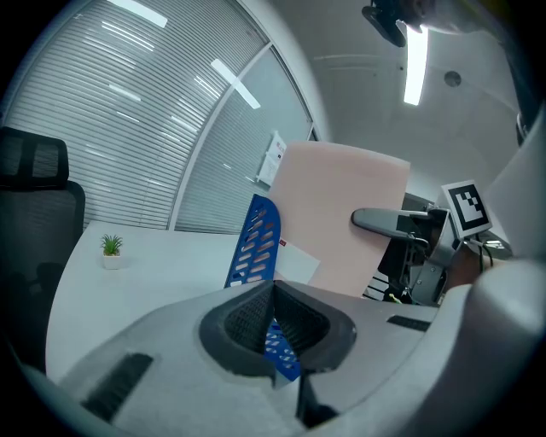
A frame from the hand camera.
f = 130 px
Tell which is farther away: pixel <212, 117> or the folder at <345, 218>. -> It's pixel <212, 117>.
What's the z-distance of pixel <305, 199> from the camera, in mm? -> 210 millimetres or so.
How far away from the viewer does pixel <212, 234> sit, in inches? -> It's roughly 32.7 inches from the lens.
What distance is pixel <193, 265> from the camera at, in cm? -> The depth is 42.9 centimetres.
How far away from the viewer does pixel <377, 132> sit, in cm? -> About 190.9 centimetres.
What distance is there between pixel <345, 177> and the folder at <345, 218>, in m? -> approx 0.066 metres
